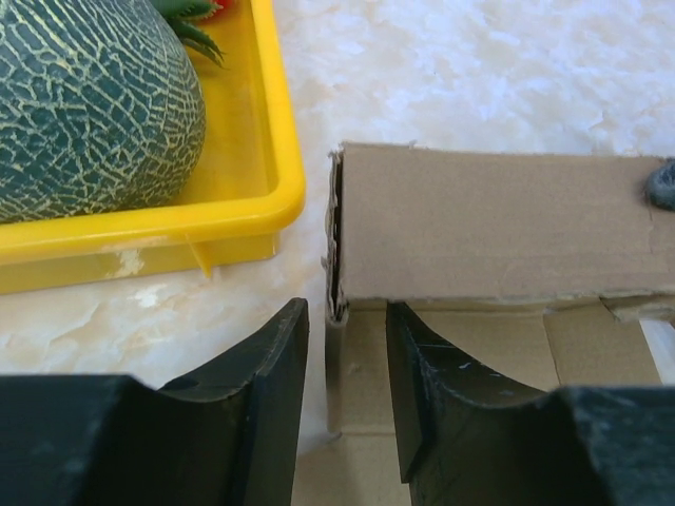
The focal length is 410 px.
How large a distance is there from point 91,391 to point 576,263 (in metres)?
0.120

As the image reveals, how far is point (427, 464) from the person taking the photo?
0.075 m

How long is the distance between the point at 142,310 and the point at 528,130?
267 millimetres

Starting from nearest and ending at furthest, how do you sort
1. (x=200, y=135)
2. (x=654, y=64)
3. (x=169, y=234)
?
1. (x=169, y=234)
2. (x=200, y=135)
3. (x=654, y=64)

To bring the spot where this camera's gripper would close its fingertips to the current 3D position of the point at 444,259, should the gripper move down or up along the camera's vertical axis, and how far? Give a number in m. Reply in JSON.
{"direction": "up", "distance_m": 0.017}

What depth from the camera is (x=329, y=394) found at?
0.609 ft

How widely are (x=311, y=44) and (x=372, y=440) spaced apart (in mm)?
276

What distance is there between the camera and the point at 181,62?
17.1 cm

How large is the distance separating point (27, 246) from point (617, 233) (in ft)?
0.642

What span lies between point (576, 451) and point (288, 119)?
0.580 ft

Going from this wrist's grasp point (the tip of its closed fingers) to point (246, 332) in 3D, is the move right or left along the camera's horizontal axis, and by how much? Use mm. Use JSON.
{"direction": "left", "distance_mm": 48}

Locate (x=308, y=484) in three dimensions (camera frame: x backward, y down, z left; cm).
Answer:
(-17.1, 9.6, 1.4)

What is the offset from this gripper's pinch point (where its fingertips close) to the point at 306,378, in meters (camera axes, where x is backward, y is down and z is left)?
(-0.042, 0.039, 0.018)

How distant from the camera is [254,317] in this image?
0.204 metres

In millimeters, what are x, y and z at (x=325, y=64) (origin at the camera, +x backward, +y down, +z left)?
(-301, -139, 13)

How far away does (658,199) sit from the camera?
0.115 meters

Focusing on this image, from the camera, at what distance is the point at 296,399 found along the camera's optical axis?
0.121 metres

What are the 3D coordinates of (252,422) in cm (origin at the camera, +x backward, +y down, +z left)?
(-6.9, 2.8, 1.5)

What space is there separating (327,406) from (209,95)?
0.213 meters

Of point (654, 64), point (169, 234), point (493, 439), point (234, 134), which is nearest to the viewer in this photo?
point (493, 439)

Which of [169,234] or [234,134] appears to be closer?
[169,234]

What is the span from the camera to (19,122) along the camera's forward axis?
5.06 inches

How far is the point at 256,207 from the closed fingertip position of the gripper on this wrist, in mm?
52

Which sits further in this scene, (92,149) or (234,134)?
(234,134)

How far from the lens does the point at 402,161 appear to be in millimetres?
128

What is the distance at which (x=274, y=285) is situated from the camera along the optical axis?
213 millimetres

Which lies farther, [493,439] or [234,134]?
[234,134]
